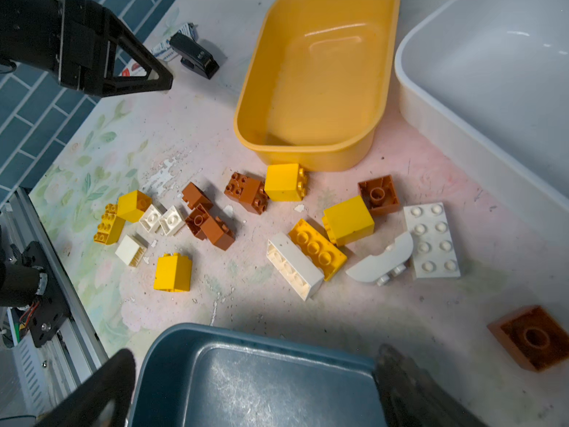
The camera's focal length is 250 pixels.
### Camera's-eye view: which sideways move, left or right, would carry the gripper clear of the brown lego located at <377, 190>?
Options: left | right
left

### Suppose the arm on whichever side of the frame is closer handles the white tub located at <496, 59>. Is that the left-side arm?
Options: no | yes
no

